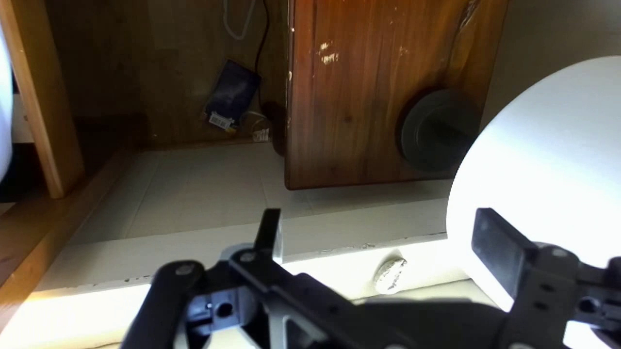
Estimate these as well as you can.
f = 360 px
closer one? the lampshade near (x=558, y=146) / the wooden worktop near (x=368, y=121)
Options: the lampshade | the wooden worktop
the lampshade

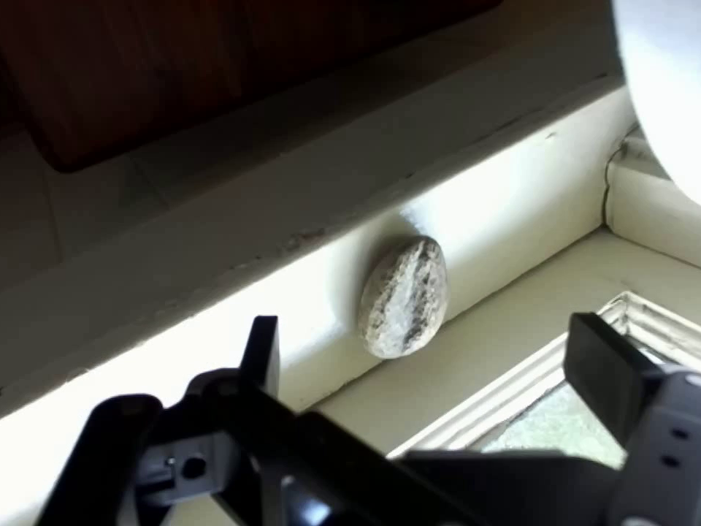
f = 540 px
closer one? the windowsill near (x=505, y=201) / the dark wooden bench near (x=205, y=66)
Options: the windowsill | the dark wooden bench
the windowsill

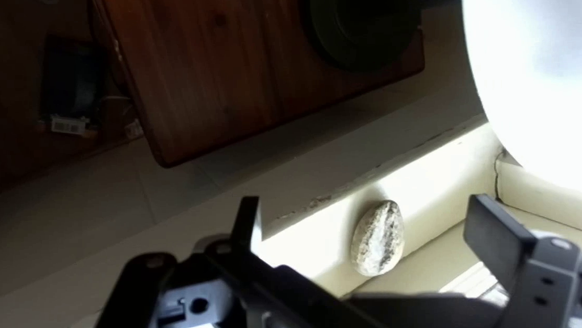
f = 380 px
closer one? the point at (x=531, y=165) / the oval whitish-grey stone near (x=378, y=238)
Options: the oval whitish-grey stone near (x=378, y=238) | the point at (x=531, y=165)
the point at (x=531, y=165)

